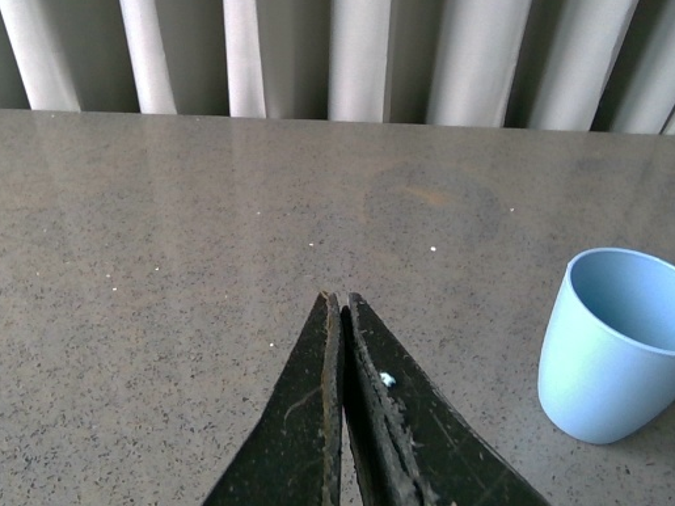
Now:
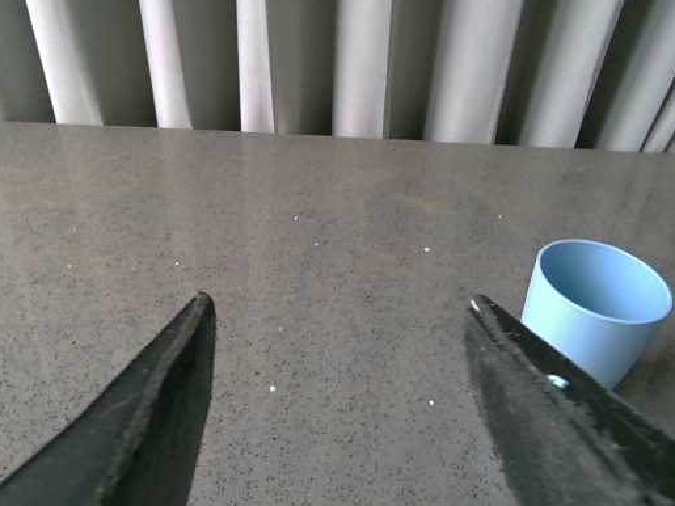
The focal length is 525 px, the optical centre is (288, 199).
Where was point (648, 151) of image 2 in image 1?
[669, 133]
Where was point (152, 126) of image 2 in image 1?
[134, 111]
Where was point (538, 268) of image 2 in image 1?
[567, 281]
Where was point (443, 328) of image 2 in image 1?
[453, 342]
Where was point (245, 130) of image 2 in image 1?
[234, 114]
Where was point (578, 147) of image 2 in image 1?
[594, 130]
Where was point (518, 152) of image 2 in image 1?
[529, 136]
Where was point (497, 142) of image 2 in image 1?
[506, 124]
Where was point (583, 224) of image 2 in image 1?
[603, 218]
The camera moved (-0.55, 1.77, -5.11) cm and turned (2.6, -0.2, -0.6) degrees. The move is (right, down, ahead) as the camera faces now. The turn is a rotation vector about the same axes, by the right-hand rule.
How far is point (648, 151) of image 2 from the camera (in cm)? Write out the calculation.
Match in image 1: (669, 133)
Lens distortion: small
Without the rotation = (669, 133) rotated by (-2.6, 0.2, 0.6) degrees = (671, 161)
Parallax in x = 671 - 648 = 23 px
Pixels from centre = 671 - 288 = 383 px
Depth = (focal length * move right - pixels from centre * move ahead) / parallax = (525 * (-0.55) - 383 * (-5.11)) / 23 = (-288.75 - (-1957.13)) / 23 = 1668.38 / 23 = 72.5 cm
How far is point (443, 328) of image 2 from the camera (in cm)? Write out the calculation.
Match in image 1: (453, 342)
Lens distortion: small
Without the rotation = (453, 342) rotated by (-2.6, 0.2, 0.6) degrees = (456, 370)
Parallax in y = 370 - 328 = 42 px
Pixels from centre = 370 - 199 = 171 px
Depth = (focal length * move down - pixels from centre * move ahead) / parallax = (525 * 1.77 - 171 * (-5.11)) / 42 = (929.25 - (-873.81)) / 42 = 1803.06 / 42 = 42.9 cm
